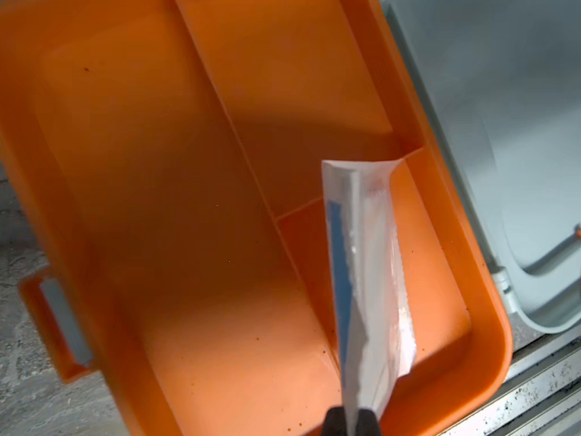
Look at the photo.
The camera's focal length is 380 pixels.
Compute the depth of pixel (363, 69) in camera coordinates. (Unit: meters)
0.189 m
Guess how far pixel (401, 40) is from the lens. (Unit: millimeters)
181 mm
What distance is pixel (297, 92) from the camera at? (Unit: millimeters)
187 mm
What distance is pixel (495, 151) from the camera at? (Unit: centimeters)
19.5 cm
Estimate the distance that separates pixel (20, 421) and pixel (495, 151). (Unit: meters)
0.332 m
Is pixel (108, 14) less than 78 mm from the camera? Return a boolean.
false
